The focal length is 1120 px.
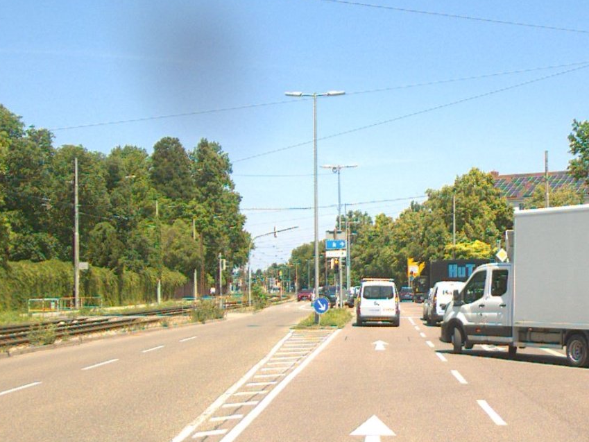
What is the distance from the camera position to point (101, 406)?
1539 cm

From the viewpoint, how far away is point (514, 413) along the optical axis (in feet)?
46.7

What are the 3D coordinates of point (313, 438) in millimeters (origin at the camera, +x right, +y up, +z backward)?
(198, -2204, -11868)

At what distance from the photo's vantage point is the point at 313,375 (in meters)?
20.0

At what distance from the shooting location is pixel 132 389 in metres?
17.8

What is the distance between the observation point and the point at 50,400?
16.6 metres

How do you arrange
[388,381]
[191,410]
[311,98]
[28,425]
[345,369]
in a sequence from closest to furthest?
[28,425] < [191,410] < [388,381] < [345,369] < [311,98]

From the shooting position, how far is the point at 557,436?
1178 cm

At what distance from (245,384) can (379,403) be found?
373cm

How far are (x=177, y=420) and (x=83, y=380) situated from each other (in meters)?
6.82

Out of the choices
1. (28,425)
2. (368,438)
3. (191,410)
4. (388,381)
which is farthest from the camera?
(388,381)

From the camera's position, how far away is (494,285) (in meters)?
26.5

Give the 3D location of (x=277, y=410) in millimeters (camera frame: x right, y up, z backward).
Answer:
(-224, -2318, -14362)

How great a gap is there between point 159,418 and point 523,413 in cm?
460

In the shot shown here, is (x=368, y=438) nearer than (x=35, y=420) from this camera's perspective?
Yes

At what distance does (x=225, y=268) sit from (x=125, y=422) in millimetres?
54244

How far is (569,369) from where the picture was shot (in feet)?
73.9

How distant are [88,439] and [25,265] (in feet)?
204

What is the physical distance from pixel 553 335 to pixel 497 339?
4.88ft

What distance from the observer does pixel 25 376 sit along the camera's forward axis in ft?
69.6

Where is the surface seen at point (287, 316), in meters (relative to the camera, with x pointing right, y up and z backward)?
(-0.27, -3.51, -43.30)

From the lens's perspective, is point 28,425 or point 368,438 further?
point 28,425

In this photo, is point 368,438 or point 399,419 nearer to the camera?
point 368,438
